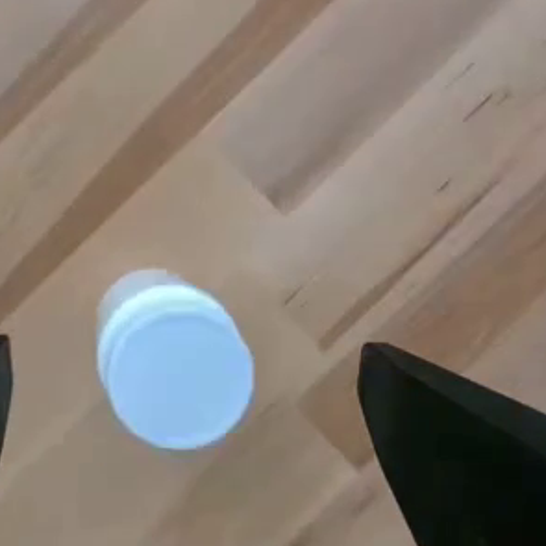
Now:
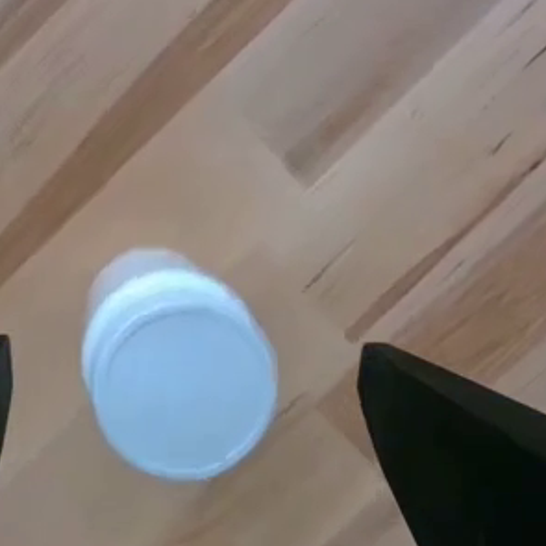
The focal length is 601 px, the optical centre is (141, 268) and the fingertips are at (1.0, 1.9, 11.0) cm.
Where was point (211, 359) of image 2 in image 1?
[200, 354]
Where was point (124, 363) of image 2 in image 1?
[133, 360]
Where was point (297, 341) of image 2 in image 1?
[275, 349]
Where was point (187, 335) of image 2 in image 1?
[184, 335]
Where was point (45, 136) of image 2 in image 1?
[58, 178]
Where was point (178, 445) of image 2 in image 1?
[172, 434]
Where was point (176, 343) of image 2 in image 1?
[173, 342]
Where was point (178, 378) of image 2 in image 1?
[175, 370]
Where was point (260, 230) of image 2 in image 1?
[243, 253]
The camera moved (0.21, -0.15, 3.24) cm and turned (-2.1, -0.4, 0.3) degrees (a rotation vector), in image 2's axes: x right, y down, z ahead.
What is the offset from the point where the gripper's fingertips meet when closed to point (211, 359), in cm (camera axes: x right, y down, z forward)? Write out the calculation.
Match in image 1: (200, 354)
Lens distortion: small
Corrected for the turn = (200, 354) rotated by (2.1, 0.4, -0.3) degrees = (204, 331)
Disparity in y = 331 − 359 = -28 px
Pixels from centre = 331 − 268 = 63 px
Depth = (focal length × move down − pixels from centre × move ahead) ÷ disparity = (601 × (-0.15) − 63 × 3.24) ÷ (-28) = (-90.15 − 204.12) ÷ (-28) = -294.27 ÷ (-28) = 10.5 cm
Right of the camera = (x − centre x) × depth ÷ focal length = (211 − 141) × 10.5 ÷ 601 = 1.2 cm
Down from the camera = (y − centre y) × depth ÷ focal length = (359 − 268) × 10.5 ÷ 601 = 1.6 cm
From the fingertips = (right, down, depth) − fingertips = (1.2, 1.6, 10.5) − (1.0, 1.9, 11.0) = (0.2, -0.3, -0.5) cm
If I closed now, would that point be between the fingertips? yes
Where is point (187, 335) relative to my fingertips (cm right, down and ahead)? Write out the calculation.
Match in image 1: (184, 335)
Lens distortion: small
Corrected for the turn = (184, 335) rotated by (2.1, 0.4, -0.3) degrees = (188, 313)
Disparity in y = 313 − 335 = -22 px
Pixels from centre = 313 − 268 = 45 px
Depth = (focal length × move down − pixels from centre × move ahead) ÷ disparity = (601 × (-0.15) − 45 × 3.24) ÷ (-22) = (-90.15 − 145.8) ÷ (-22) = -235.95 ÷ (-22) = 10.7 cm
Right of the camera = (x − centre x) × depth ÷ focal length = (187 − 141) × 10.7 ÷ 601 = 0.8 cm
Down from the camera = (y − centre y) × depth ÷ focal length = (335 − 268) × 10.7 ÷ 601 = 1.2 cm
From the fingertips = (right, down, depth) − fingertips = (0.8, 1.2, 10.7) − (1.0, 1.9, 11.0) = (-0.2, -0.7, -0.3) cm
If I closed now, would that point be between the fingertips? yes
